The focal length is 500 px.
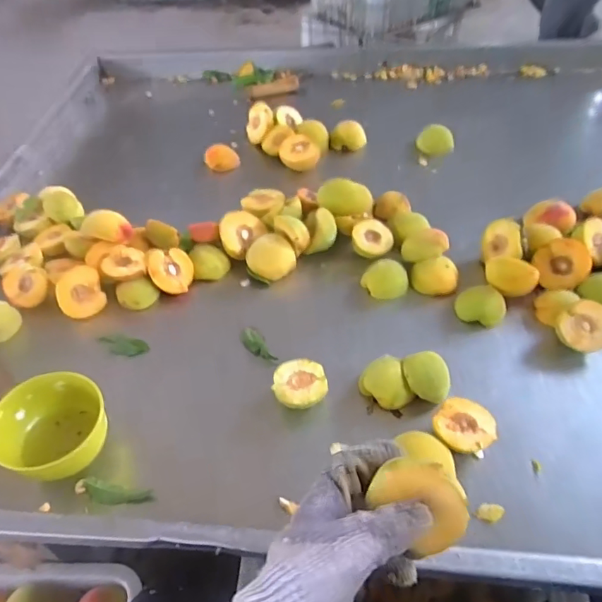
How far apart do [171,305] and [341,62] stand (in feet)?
4.515

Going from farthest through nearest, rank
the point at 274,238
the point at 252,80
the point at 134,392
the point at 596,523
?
the point at 252,80 → the point at 274,238 → the point at 134,392 → the point at 596,523

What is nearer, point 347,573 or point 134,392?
point 347,573

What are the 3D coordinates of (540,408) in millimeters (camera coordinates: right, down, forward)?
(256, 118, 546)

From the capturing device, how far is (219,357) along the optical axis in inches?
24.05

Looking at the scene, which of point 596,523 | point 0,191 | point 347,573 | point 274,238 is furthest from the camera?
point 0,191

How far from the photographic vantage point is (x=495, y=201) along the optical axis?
1.212 meters

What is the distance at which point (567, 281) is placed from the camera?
2.127 feet

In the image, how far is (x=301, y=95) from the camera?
3.574 feet

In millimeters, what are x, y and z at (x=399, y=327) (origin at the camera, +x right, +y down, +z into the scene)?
(122, 35, 641)

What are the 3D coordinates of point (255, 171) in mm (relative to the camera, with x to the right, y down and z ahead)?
(-83, -224, 914)

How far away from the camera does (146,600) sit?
0.391 meters

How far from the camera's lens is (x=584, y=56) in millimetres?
1135

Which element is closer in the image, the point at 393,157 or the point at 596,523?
the point at 596,523

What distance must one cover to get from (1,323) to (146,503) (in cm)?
32.5

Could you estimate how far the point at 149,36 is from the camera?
8.058 feet

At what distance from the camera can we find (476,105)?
3.923 ft

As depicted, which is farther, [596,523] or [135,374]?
[135,374]

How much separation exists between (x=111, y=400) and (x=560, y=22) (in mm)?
1642

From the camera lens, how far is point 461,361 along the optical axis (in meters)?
0.594

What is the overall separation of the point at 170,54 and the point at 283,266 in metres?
1.934

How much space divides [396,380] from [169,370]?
27.1 cm

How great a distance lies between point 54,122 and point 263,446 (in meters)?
0.808
